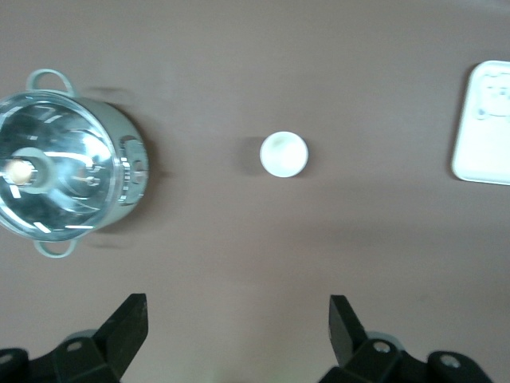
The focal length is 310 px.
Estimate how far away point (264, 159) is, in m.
0.529
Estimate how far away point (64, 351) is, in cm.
10.3
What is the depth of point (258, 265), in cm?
64.7
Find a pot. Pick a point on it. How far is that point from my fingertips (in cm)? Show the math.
Where the fingertips would meet: pixel (238, 311), depth: about 16.4 cm
Pot: pixel (75, 163), depth: about 54.7 cm
Ahead = object depth - fingertip depth = 54.7 - 16.4 = 38.3 cm
Right of the fingertips: about -31.5 cm
Down from the fingertips: about -11.9 cm
Straight-line distance = sqrt(ahead^2 + right^2 + down^2) = sqrt(38.3^2 + (-31.5)^2 + (-11.9)^2) = 51.0 cm
